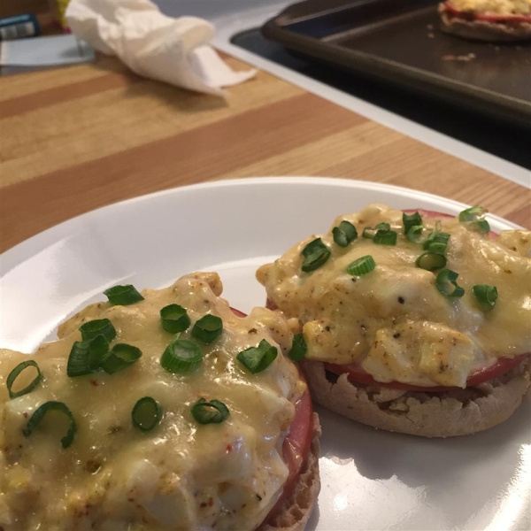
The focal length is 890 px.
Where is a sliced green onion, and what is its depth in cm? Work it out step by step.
Pixel: (42, 414)
Edge pixels: (31, 416), (76, 427)
Size in the image = √((76 - 31)² + (427 - 416)²) = 46 px
True size ≈ 1.3 cm
Distance from the camera = focal length × true size / size in the image = 890 × 1.3 / 46 = 25.2 cm
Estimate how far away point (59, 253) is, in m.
0.366
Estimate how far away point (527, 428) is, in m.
0.302
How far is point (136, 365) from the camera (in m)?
0.262
